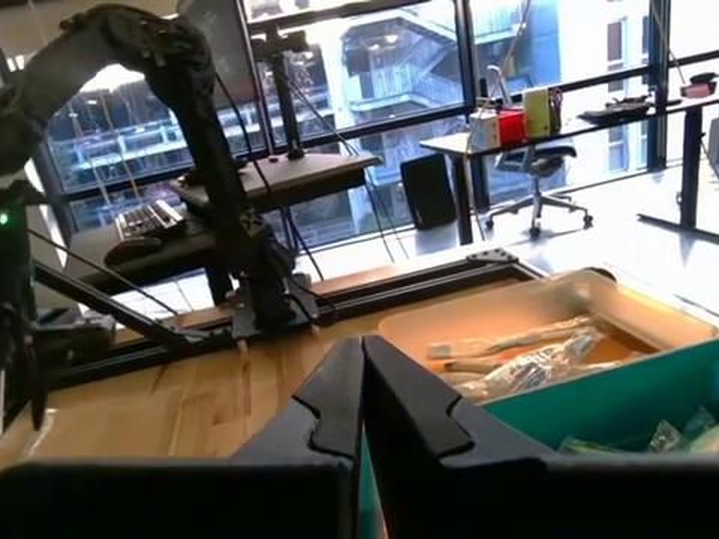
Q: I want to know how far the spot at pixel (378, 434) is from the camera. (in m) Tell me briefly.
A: It's roughly 0.09 m from the lens.
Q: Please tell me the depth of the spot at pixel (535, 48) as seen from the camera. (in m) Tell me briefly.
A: It's roughly 3.63 m from the lens.
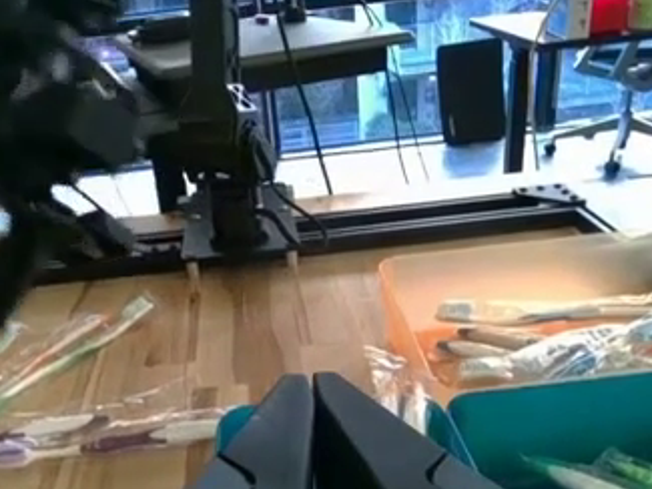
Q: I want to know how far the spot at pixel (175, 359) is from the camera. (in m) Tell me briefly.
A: It's roughly 0.54 m from the lens.
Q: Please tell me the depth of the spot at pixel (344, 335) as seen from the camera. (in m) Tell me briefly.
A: It's roughly 0.56 m from the lens.
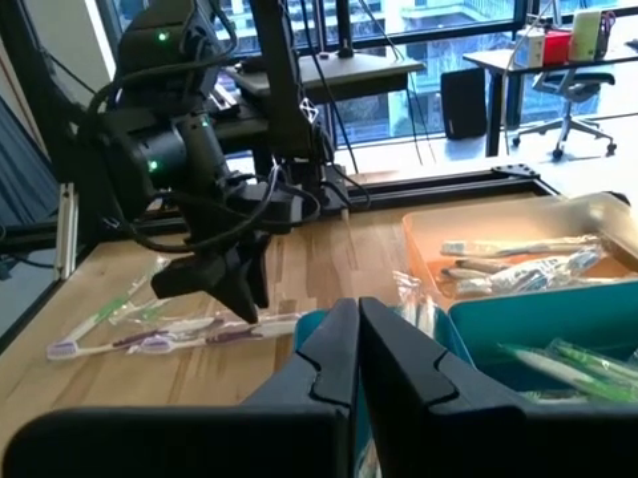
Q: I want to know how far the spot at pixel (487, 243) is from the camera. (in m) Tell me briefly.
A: It's roughly 0.53 m from the lens.
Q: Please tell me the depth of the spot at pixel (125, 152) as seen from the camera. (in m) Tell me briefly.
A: It's roughly 0.29 m from the lens.
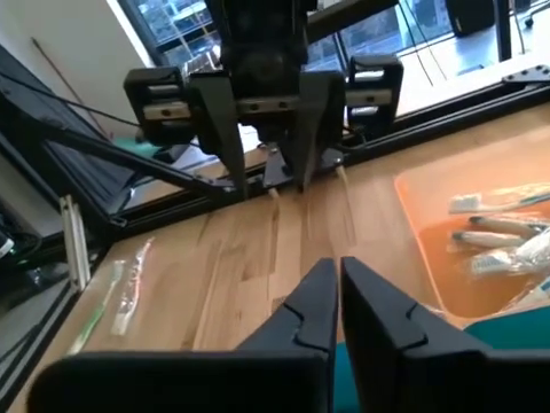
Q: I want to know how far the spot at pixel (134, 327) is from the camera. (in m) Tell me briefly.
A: It's roughly 0.46 m from the lens.
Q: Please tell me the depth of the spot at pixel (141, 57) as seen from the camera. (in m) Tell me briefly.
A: It's roughly 3.25 m from the lens.
